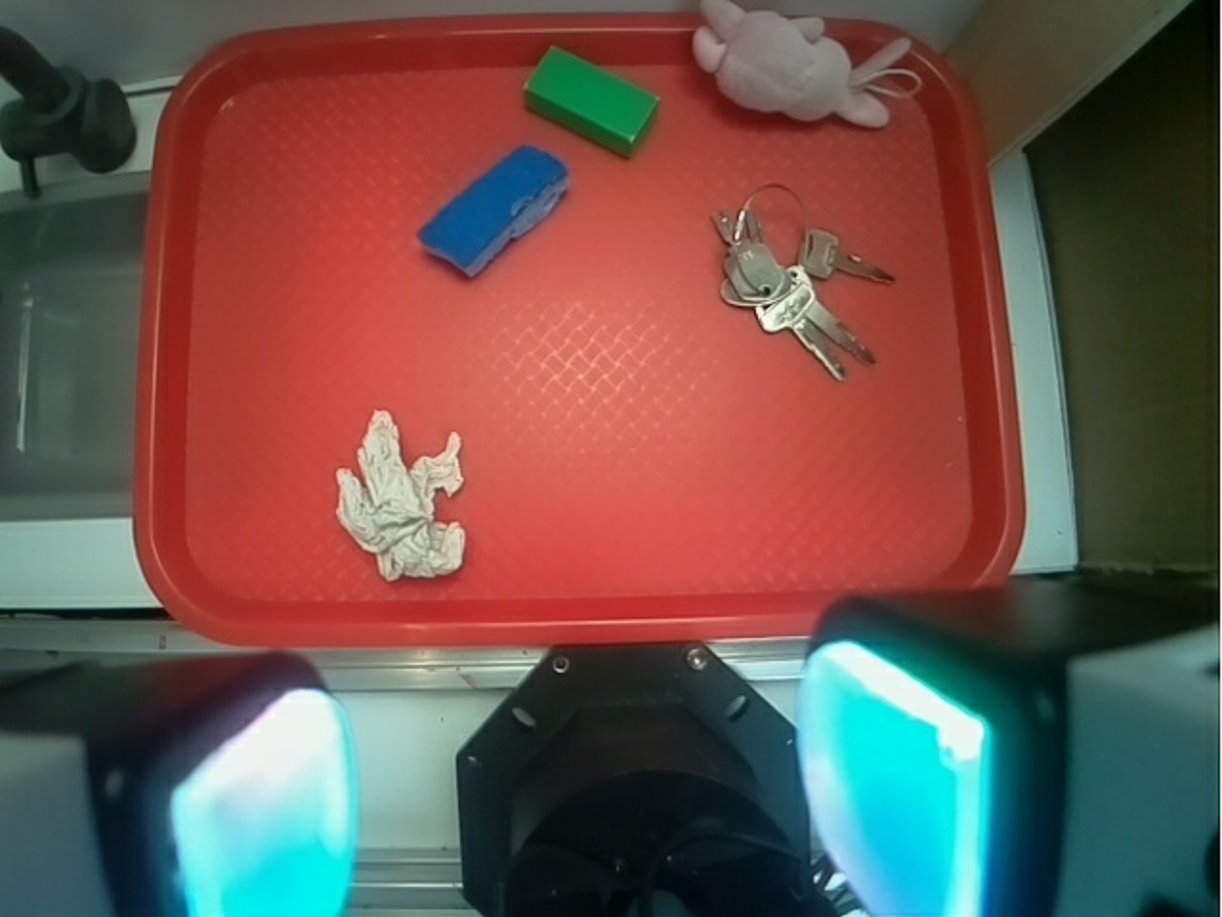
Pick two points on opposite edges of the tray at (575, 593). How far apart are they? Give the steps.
Real size ≈ 40.8 cm
Edge pixels: (141, 336), (1004, 324)
Size in the image = sqrt((1004 - 141)^2 + (336 - 324)^2) = 863 px
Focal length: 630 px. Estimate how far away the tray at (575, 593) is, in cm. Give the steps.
Depth = focal length * real size / size in the image = 630 * 40.8 / 863 = 29.8 cm
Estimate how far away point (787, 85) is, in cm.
28.4
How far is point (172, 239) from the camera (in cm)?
29.1
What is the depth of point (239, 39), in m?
0.30
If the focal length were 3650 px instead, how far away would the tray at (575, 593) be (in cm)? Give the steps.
Depth = focal length * real size / size in the image = 3650 * 40.8 / 863 = 172.6 cm
